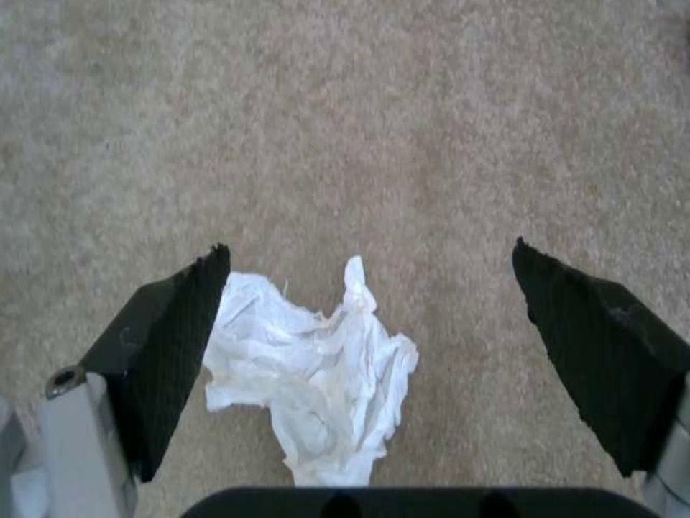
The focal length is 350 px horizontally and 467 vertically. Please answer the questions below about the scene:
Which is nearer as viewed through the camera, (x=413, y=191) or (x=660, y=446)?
(x=660, y=446)

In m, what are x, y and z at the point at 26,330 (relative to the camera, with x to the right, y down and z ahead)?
(-0.169, 0.029, 0.181)

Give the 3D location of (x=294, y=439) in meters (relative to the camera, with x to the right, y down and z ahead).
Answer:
(-0.024, 0.062, 0.157)

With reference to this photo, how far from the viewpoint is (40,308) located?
0.18 metres

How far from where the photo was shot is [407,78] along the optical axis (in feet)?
0.83

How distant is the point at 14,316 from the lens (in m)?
0.18

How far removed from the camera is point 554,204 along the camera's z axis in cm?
22.6

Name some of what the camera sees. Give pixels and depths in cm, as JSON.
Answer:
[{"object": "crumpled white tissue", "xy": [317, 366], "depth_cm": 17.2}, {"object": "floor", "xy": [359, 108], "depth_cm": 24.1}]

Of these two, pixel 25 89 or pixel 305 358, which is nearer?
pixel 305 358

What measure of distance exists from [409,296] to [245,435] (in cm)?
10.4

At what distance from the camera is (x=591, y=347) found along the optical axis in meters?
0.09

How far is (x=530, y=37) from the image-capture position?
10.74 inches

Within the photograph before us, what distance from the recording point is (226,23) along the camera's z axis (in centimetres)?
25.8

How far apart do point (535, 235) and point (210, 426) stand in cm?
20.5

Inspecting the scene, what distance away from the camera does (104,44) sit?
24.4 centimetres

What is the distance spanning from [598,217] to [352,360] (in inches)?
6.99

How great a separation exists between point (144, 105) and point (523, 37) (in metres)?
0.28

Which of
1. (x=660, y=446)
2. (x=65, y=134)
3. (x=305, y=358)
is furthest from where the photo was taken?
(x=65, y=134)
